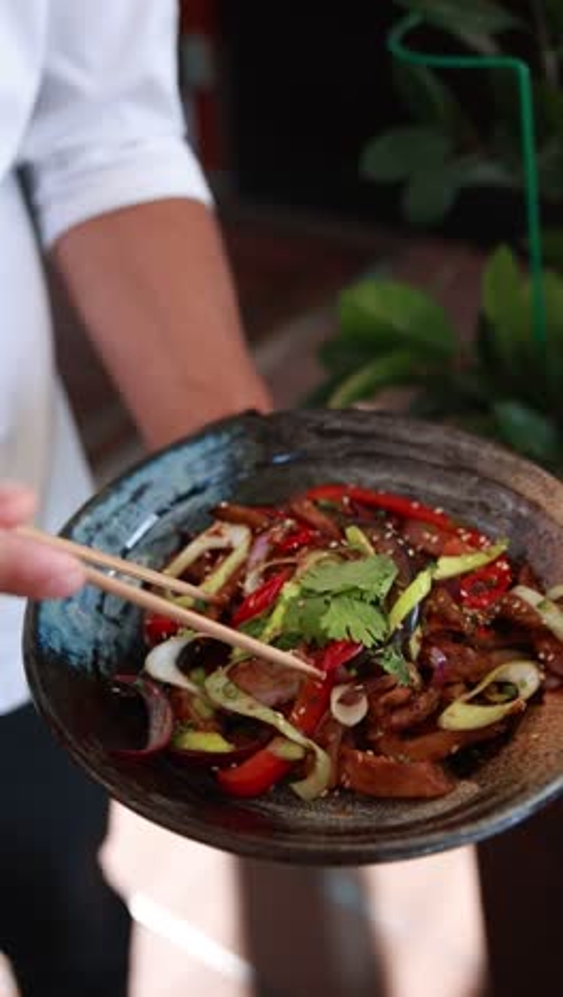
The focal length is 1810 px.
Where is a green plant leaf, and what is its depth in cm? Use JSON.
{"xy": [397, 318], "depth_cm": 135.6}
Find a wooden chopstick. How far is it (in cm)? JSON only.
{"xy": [199, 623], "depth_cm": 79.7}
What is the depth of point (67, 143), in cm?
103.6
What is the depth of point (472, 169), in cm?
141.4
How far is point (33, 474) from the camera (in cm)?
104.8
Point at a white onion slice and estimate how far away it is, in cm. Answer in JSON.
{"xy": [500, 710], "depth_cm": 82.5}
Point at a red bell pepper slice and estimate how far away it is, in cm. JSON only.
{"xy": [382, 503], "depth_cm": 93.2}
